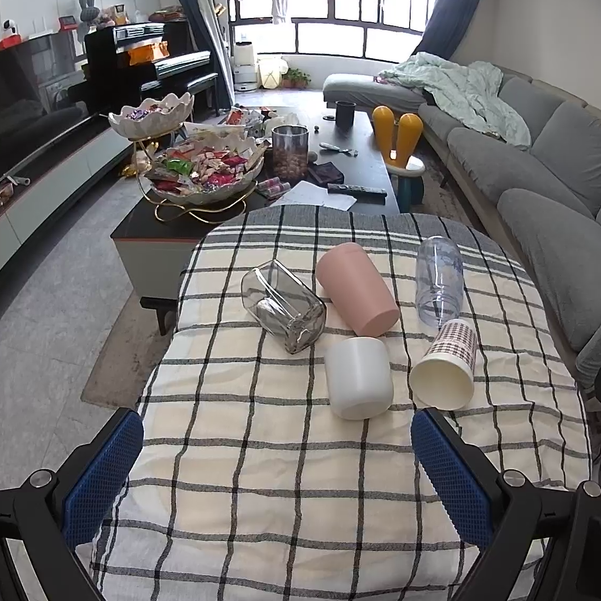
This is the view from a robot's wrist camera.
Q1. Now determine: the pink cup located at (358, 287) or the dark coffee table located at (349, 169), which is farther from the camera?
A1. the dark coffee table

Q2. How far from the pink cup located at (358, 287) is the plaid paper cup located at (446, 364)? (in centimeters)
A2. 13.6 centimeters

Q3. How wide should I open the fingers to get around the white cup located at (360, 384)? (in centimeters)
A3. 6.4 centimeters

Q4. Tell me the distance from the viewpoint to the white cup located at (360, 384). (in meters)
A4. 0.294 meters

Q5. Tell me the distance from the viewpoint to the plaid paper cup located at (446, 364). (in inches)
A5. 11.4 inches

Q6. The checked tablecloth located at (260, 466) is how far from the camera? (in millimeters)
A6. 294 millimeters

